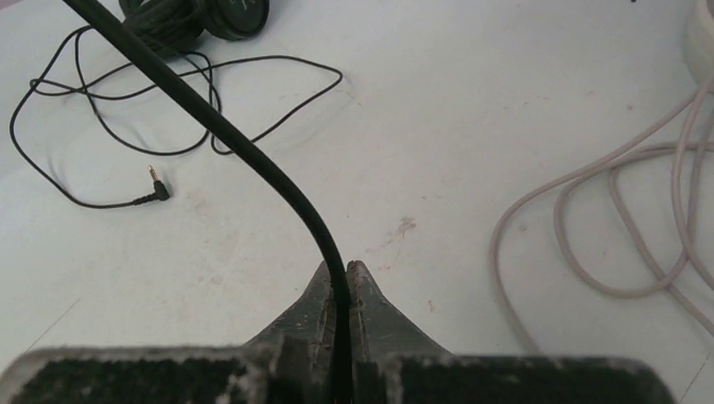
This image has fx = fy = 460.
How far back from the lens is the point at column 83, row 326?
270mm.
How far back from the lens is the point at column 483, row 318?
253mm.
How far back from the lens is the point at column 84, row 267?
294mm.
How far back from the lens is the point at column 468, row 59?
379mm.
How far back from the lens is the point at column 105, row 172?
341mm.
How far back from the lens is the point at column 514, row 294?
260mm.
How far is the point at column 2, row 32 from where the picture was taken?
470mm.
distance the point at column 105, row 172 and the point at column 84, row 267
82mm.
